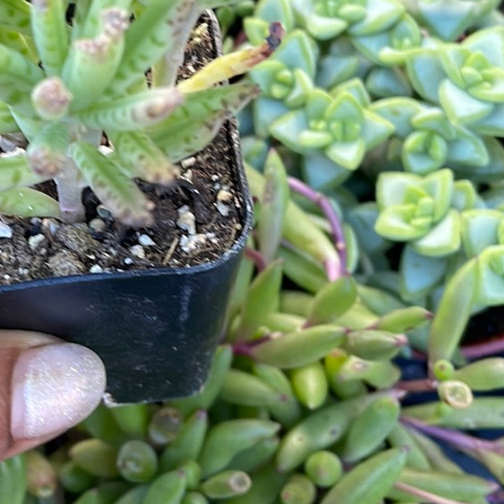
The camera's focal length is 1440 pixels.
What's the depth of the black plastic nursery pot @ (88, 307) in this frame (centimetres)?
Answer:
22.0 centimetres
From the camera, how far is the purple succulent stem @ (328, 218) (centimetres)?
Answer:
28.6 centimetres
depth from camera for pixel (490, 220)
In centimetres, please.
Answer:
26.8 centimetres
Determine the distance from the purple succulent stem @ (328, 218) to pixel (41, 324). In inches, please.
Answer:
3.2 inches
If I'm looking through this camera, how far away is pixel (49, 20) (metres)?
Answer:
0.184 metres
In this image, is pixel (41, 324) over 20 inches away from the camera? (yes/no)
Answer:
no
